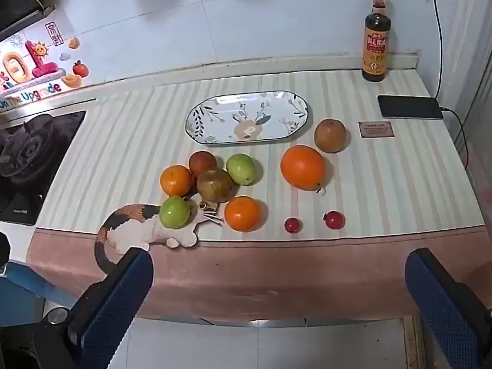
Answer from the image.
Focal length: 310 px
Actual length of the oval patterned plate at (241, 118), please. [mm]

283 mm.

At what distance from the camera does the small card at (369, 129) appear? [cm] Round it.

65 cm.

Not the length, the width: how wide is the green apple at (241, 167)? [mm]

58 mm.

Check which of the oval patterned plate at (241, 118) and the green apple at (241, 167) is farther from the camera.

The oval patterned plate.

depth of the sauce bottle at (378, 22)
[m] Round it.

0.63 m.

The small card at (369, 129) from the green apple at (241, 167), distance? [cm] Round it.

30 cm.

